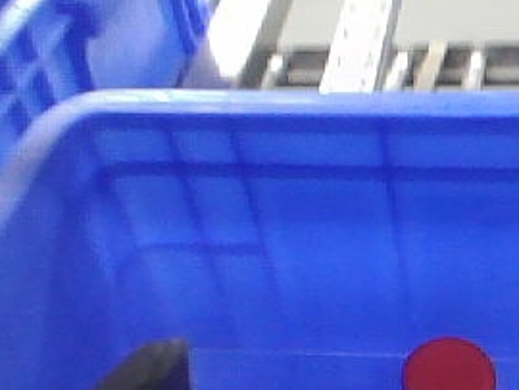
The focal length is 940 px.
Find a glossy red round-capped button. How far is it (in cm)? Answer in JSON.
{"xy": [446, 373], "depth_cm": 38.6}
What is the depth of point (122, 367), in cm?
10.2
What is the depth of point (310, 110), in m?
0.387
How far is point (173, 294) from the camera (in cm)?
46.9
